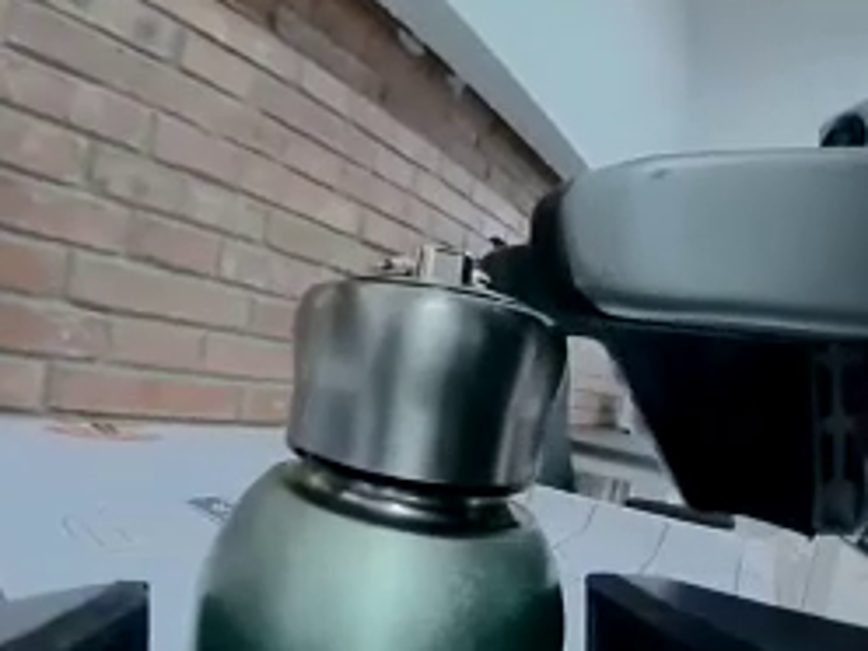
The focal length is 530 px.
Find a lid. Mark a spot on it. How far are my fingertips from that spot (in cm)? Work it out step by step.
Where the fingertips would meet: pixel (414, 569), depth ≈ 11.0 cm
Lid: pixel (421, 379), depth ≈ 8.0 cm
Ahead = object depth − fingertip depth = 8.0 − 11.0 = -3.0 cm
Right of the fingertips ≈ -0.1 cm
Down from the fingertips ≈ -4.5 cm
Straight-line distance = √(ahead² + right² + down²) = √((-3.0)² + (-0.1)² + (-4.5)²) = 5.4 cm
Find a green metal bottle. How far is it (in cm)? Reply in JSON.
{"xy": [383, 610], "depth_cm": 7.2}
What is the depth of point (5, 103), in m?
0.433
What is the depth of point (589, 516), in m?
0.493
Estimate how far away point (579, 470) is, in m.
1.248
